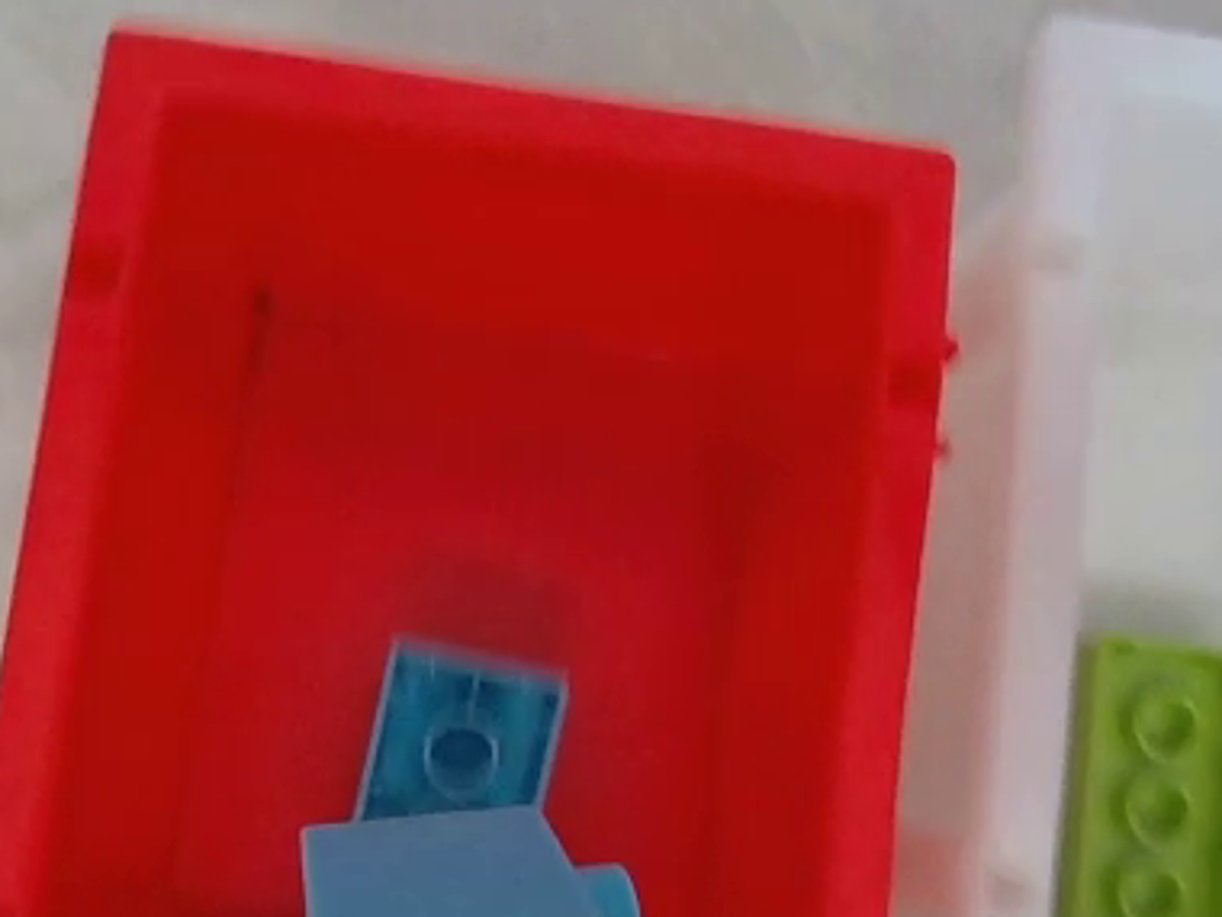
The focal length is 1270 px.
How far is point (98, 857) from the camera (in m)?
0.186
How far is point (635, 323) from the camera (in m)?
0.223
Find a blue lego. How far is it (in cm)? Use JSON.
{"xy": [467, 725], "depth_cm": 21.6}
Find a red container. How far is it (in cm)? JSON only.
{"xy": [554, 381], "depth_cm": 24.3}
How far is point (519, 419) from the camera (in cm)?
24.4
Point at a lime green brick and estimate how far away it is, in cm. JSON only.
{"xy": [1162, 712], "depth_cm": 23.5}
